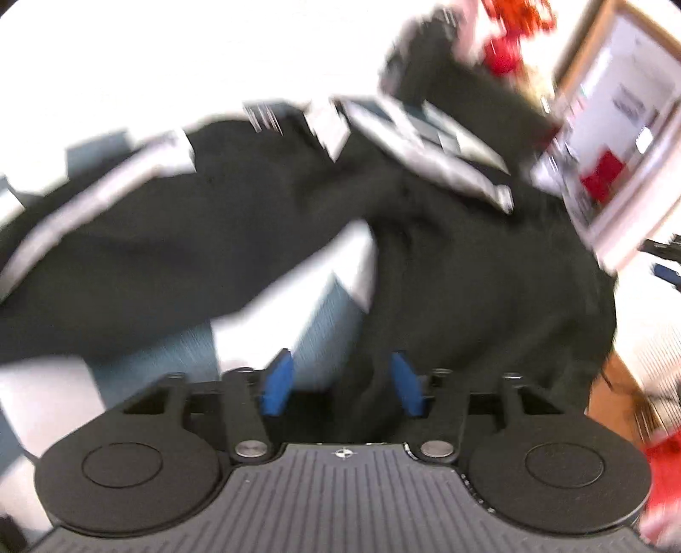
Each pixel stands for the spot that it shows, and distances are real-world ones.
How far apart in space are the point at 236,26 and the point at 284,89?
0.153 meters

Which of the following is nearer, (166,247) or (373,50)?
(166,247)

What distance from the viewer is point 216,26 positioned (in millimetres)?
302

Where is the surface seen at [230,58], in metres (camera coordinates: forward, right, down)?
(0.357, -0.162, -0.322)

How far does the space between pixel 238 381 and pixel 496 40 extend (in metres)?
0.863

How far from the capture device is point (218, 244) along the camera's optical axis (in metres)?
0.256

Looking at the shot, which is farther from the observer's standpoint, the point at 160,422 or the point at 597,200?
the point at 597,200

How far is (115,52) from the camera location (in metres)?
0.237

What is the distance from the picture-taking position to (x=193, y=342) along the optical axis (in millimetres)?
202

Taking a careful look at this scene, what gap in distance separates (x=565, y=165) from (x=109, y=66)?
166.56 inches

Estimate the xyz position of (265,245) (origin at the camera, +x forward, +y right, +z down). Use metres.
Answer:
(0.268, -0.066, -0.030)

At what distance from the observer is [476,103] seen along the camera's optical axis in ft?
1.945

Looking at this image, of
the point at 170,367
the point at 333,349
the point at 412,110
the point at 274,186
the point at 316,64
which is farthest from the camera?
the point at 412,110

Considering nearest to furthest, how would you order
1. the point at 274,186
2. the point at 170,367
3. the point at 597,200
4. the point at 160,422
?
1. the point at 160,422
2. the point at 170,367
3. the point at 274,186
4. the point at 597,200

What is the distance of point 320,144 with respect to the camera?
38.1 centimetres

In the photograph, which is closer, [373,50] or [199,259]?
[199,259]

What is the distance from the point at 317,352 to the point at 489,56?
0.774 m

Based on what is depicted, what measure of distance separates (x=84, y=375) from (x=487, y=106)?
31.27 inches

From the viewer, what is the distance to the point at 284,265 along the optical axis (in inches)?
10.32

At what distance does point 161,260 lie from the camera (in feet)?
0.753

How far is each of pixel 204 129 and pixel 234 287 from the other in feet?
0.824

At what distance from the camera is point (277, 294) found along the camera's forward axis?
245 mm

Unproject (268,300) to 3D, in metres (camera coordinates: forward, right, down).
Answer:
(0.240, -0.057, 0.015)
